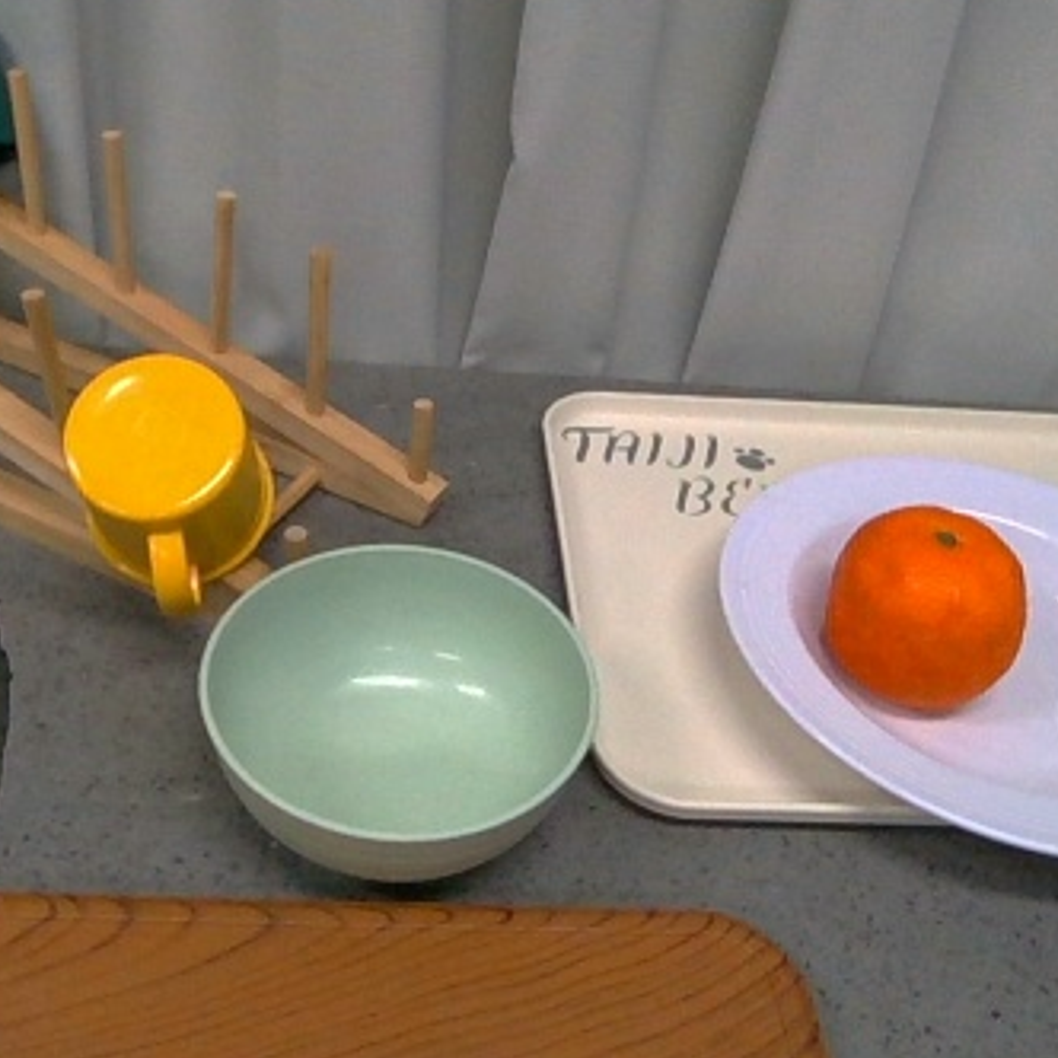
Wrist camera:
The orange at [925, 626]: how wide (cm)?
7.1 cm
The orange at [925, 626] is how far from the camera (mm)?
473 mm
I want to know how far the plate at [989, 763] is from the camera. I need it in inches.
19.4 in
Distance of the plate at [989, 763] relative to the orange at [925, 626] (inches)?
2.7 in
